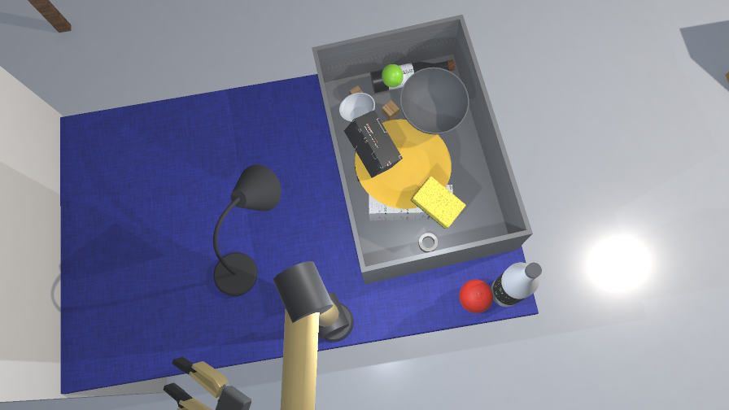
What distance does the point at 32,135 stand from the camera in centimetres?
147.3

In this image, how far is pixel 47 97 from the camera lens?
2447 millimetres

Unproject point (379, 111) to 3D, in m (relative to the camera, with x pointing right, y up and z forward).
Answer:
(0.042, 0.260, 1.586)

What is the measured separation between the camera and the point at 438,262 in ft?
4.53

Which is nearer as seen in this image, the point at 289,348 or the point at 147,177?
the point at 289,348

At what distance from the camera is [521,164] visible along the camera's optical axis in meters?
2.25

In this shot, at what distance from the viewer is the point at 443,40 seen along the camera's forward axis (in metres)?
1.55

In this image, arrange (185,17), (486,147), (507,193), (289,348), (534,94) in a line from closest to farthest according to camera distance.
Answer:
(289,348) → (507,193) → (486,147) → (534,94) → (185,17)

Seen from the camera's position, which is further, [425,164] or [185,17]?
[185,17]

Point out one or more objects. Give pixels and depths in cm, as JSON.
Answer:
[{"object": "box", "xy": [373, 143], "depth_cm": 136.3}, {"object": "bowl", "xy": [434, 101], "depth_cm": 149.0}, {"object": "bottle", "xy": [516, 283], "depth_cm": 121.6}]

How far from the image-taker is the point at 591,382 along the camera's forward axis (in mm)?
2006

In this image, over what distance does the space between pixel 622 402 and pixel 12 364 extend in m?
1.85

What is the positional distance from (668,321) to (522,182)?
0.72m

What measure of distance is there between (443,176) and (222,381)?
73.3 centimetres

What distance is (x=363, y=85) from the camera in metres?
1.61

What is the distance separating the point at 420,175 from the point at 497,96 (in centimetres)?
105.6

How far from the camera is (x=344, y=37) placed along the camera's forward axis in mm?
2464

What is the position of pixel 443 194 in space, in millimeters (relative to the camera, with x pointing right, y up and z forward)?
(191, 25, 1380)
